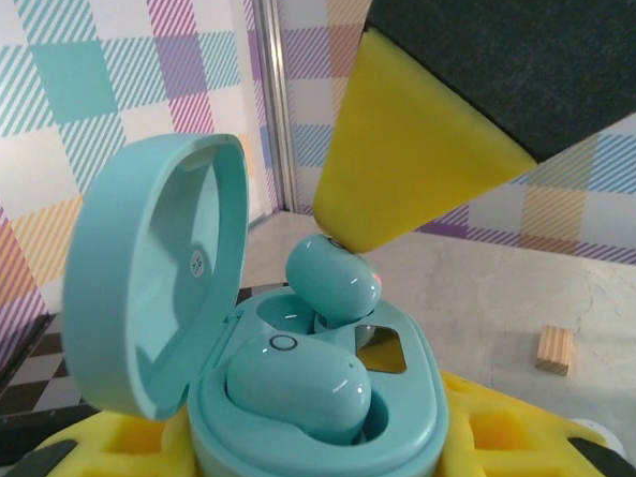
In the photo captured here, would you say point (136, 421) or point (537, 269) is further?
point (537, 269)

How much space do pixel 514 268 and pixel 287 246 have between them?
1.175 ft

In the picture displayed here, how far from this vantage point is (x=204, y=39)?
26.70 inches

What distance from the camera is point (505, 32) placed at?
0.060 meters

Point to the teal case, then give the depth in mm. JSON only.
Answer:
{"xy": [334, 453], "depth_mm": 50}

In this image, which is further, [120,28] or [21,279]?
[120,28]

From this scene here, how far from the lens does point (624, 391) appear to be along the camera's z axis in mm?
395

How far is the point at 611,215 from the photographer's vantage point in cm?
64.9

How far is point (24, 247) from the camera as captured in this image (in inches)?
19.04

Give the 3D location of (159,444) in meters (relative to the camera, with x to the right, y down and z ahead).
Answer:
(-0.024, 0.032, 0.065)

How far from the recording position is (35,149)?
48.0 cm

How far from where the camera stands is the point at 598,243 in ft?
2.211

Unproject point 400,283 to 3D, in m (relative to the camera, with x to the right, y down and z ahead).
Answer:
(0.116, 0.063, 0.594)

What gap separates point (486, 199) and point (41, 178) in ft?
2.192

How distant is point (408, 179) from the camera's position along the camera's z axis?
0.240 feet

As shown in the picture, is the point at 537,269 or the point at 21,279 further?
the point at 537,269

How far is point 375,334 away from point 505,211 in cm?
72.4

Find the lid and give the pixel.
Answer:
(152, 288)

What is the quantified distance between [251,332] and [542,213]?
736mm
